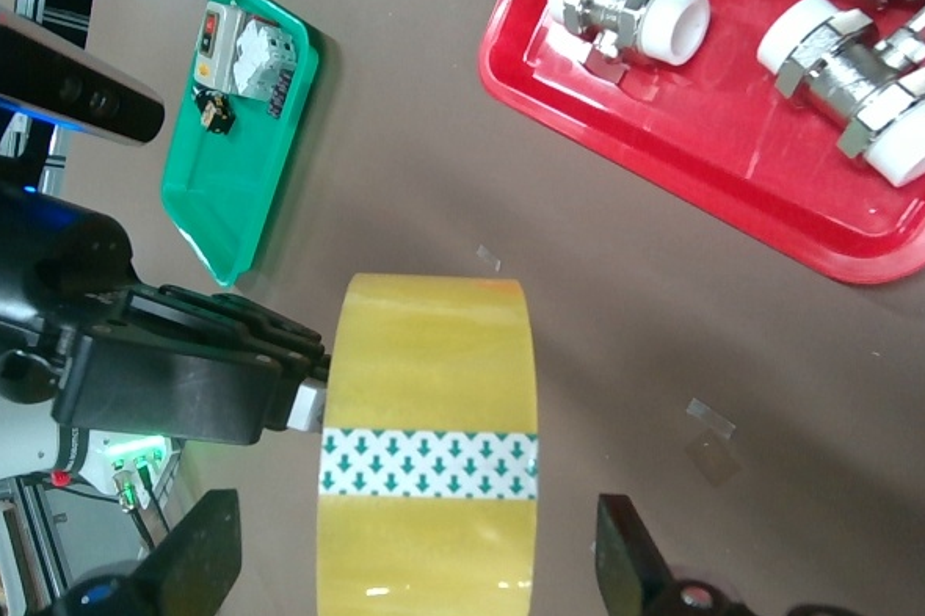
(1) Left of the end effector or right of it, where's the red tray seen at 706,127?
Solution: right
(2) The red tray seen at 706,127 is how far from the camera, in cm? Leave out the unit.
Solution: 37.9
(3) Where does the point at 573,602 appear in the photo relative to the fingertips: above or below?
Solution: below
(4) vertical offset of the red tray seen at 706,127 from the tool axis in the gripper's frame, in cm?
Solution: 13.3 up
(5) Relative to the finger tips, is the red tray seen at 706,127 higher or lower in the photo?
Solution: higher
